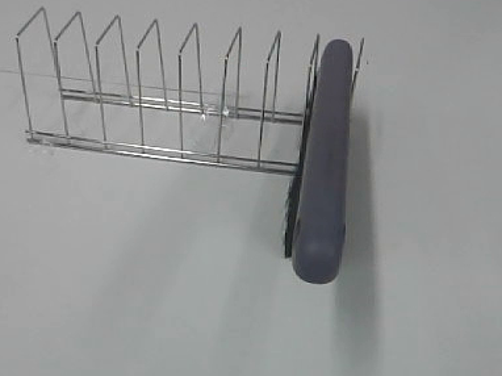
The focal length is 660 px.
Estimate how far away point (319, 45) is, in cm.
76.3
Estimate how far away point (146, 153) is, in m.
0.623
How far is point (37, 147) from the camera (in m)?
0.622
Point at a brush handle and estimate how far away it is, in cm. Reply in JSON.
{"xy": [321, 217], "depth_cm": 35.6}
